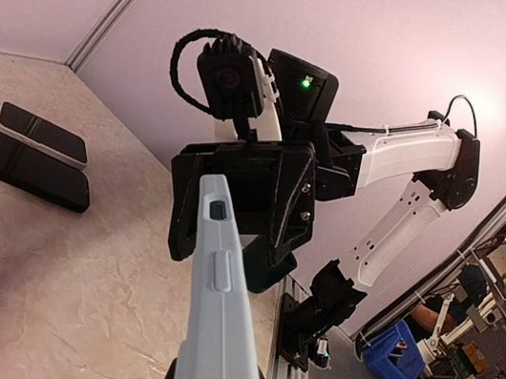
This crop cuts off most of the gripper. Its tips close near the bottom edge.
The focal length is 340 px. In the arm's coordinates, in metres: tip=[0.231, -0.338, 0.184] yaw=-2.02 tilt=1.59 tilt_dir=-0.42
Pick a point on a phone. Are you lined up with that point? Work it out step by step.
Phone: pixel (14, 121)
Going straight down, the gripper lands: below the picture
Offset right in the picture ~ -0.212 m
Offset up in the picture ~ 0.338 m
Picture right, in the arm's axes = (cos(yaw), sin(yaw)) = (cos(-2.02), sin(-2.02)) = (-0.434, -0.901)
Picture up, in the arm's axes = (-sin(yaw), cos(yaw)) = (0.901, -0.434)
Move = offset right * picture right + offset up * picture up = -0.212 * (-0.434, -0.901) + 0.338 * (0.901, -0.434) = (0.397, 0.044) m
Goal = tip + move = (0.231, -0.338) + (0.397, 0.044) = (0.628, -0.294) m
Distance to move = sqrt(0.397**2 + 0.044**2) = 0.399 m
Lined up (within 0.02 m)? 0.399 >= 0.02, so no
